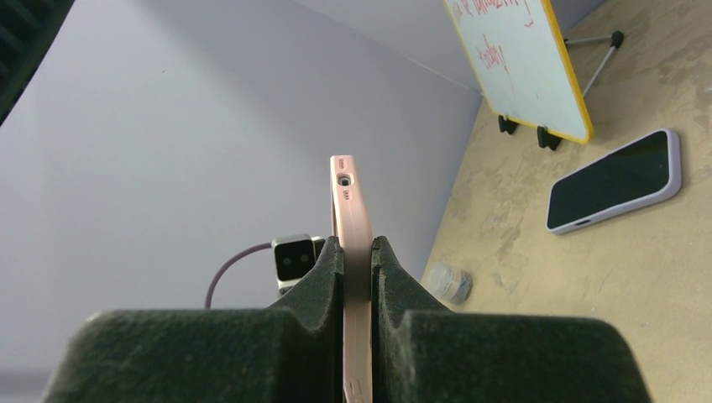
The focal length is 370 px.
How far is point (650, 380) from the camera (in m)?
0.275
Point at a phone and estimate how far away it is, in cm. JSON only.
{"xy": [631, 180], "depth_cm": 35.2}
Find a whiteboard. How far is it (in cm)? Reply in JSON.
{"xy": [508, 28], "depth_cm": 45.7}
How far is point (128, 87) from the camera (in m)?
0.758
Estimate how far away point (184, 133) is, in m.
0.768
